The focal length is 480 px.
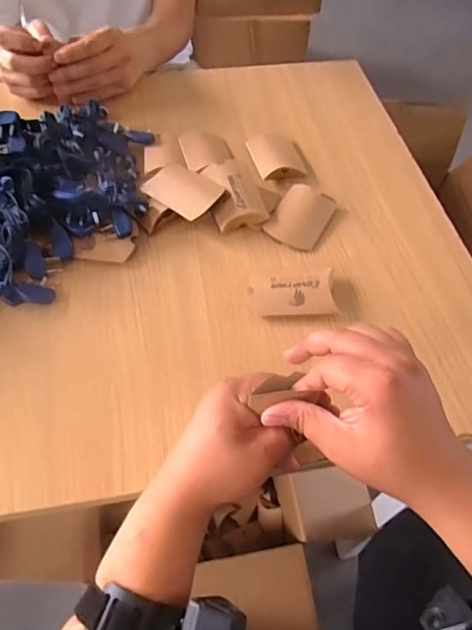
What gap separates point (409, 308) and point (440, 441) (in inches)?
8.36

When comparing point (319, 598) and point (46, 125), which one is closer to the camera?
point (46, 125)

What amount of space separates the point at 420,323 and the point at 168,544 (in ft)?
1.029

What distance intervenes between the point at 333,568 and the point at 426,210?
2.641 feet

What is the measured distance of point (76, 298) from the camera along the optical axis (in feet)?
1.590

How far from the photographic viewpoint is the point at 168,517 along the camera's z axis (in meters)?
0.309

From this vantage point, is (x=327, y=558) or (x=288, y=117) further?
(x=327, y=558)

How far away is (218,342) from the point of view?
457mm

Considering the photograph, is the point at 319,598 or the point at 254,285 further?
the point at 319,598

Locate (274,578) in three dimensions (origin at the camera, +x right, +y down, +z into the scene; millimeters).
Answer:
(54, 368, 675)

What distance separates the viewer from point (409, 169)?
0.604 metres

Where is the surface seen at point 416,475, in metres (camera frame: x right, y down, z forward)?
(0.109, 0.096, 0.290)

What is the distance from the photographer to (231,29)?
1680 mm

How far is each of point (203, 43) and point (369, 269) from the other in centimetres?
153.5

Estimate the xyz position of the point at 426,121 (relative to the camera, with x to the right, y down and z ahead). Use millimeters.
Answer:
(435, -442, 1103)

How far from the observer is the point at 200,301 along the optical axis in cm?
48.5

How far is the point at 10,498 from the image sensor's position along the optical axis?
37.5 centimetres

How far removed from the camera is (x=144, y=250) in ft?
1.702

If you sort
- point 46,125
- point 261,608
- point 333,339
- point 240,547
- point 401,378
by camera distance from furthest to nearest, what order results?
point 240,547 → point 261,608 → point 46,125 → point 333,339 → point 401,378

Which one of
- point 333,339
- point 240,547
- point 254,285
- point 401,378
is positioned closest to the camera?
point 401,378

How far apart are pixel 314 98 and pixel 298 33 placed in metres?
1.175

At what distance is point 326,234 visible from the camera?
0.538 m

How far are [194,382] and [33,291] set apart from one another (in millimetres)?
188
